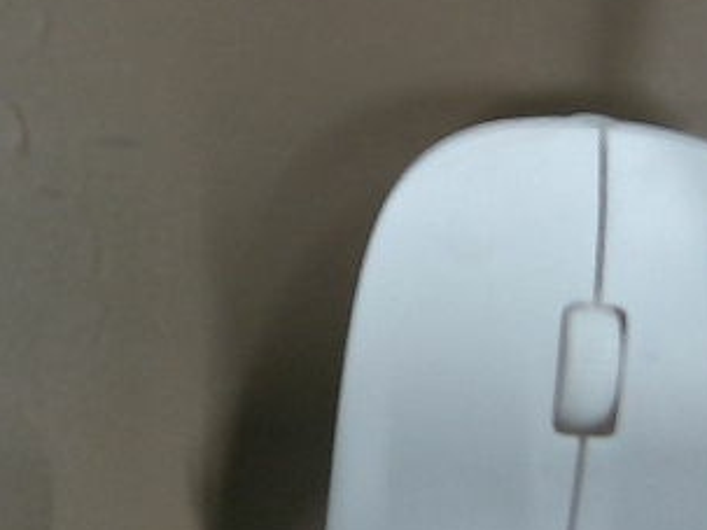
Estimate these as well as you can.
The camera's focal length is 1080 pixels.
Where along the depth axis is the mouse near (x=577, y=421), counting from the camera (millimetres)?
126 mm
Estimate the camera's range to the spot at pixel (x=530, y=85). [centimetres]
13 cm
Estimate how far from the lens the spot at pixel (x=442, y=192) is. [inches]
5 in
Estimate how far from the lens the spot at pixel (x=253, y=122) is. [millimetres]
137 mm
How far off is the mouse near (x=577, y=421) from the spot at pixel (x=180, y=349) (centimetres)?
5 cm
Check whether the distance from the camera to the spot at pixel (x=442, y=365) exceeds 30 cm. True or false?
false
